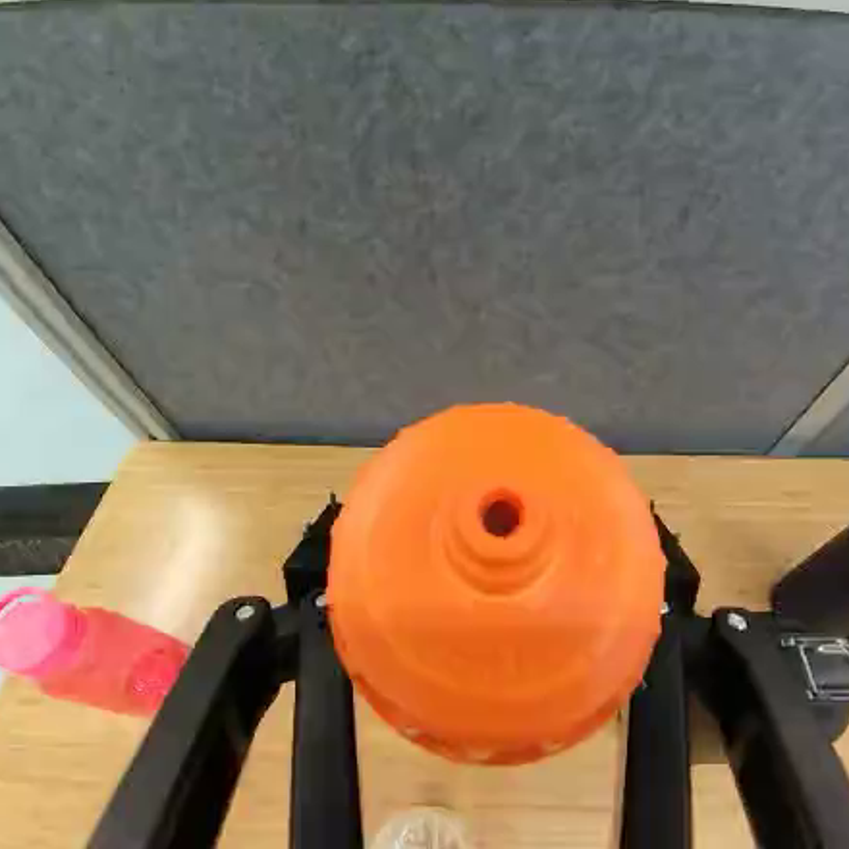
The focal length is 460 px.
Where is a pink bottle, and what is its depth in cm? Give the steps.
Pixel: (93, 657)
Opposite edges: (67, 698), (94, 608)
Apparent size = sqrt((94 - 67)^2 + (698 - 608)^2) = 94 px
True size ≈ 6.6 cm
Distance = focal length * true size / apparent size = 460 * 6.6 / 94 = 32.3 cm
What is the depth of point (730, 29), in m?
0.28
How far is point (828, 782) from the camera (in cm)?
8.3
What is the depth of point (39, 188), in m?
0.37
